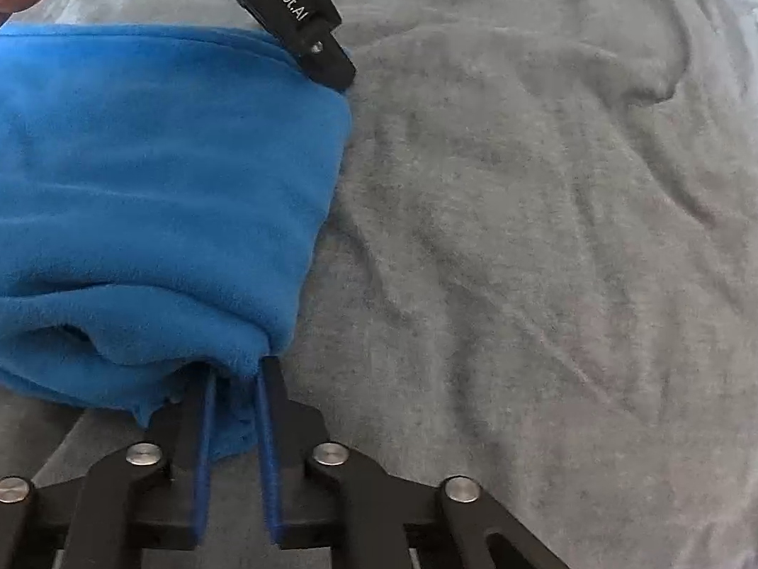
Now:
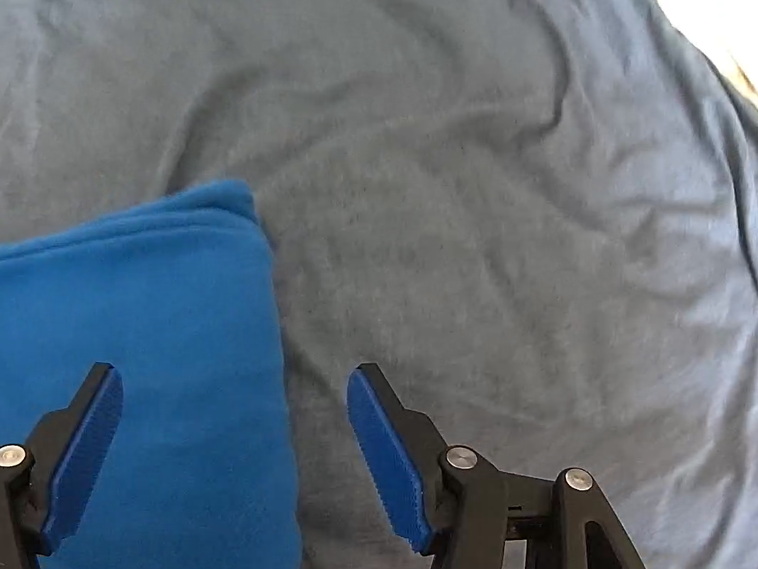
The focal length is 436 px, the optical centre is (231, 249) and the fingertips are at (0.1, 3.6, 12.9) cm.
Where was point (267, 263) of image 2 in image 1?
[341, 121]
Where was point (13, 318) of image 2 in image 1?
[50, 88]
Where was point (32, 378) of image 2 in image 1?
[50, 141]
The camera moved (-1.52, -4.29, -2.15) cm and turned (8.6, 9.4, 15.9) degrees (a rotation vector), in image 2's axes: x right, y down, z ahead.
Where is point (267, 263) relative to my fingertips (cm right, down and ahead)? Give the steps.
In image 1: (341, 121)
Lens distortion: too large to triangulate
Estimated depth ≈ 18.4 cm
Right of the camera = (x - centre x) * depth / focal length = (267 - 231) * 18.4 / 436 = 1.5 cm
Down from the camera = (y - centre y) * depth / focal length = (263 - 249) * 18.4 / 436 = 0.6 cm
Offset = (right, down, depth) - fingertips = (1.5, 0.6, 18.4) - (0.1, 3.6, 12.9) = (1.4, -3.0, 5.5) cm
Between the fingers? no
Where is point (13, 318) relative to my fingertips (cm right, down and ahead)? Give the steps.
In image 1: (50, 88)
Lens distortion: too large to triangulate
Estimated depth ≈ 17.6 cm
Right of the camera ≈ -9.7 cm
Down from the camera ≈ 3.1 cm
Offset = (right, down, depth) - fingertips = (-9.7, 3.1, 17.6) - (0.1, 3.6, 12.9) = (-9.8, -0.5, 4.7) cm
Between the fingers? no
